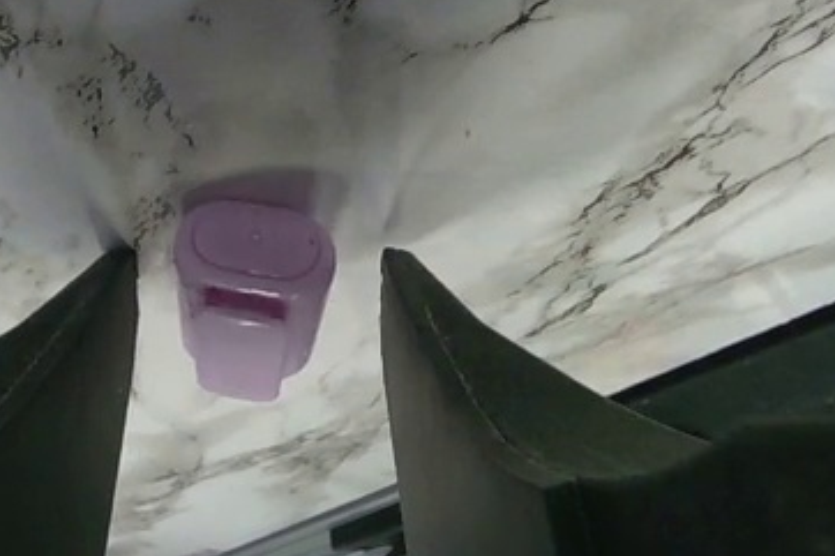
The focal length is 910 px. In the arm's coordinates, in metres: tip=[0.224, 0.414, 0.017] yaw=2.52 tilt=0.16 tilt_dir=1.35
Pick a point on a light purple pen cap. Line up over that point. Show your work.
Light purple pen cap: at (250, 287)
Going straight down, the gripper lands at: (257, 277)
Gap right in the picture ≈ -0.001 m
Gap up in the picture ≈ 0.015 m
Picture right, in the arm's axes = (cos(yaw), sin(yaw)) = (cos(2.52), sin(2.52)) = (-0.813, 0.582)
Picture up, in the arm's axes = (-sin(yaw), cos(yaw)) = (-0.582, -0.813)
Move = gap right · picture right + gap up · picture up = -0.001 · (-0.813, 0.582) + 0.015 · (-0.582, -0.813) = (-0.008, -0.013) m
Target = tip + move = (0.224, 0.414) + (-0.008, -0.013) = (0.216, 0.401) m
Length of the move = √((-0.008)² + (-0.013)²) = 0.015 m
Lined up to begin with (within 0.02 m)? 0.015 < 0.02, so yes
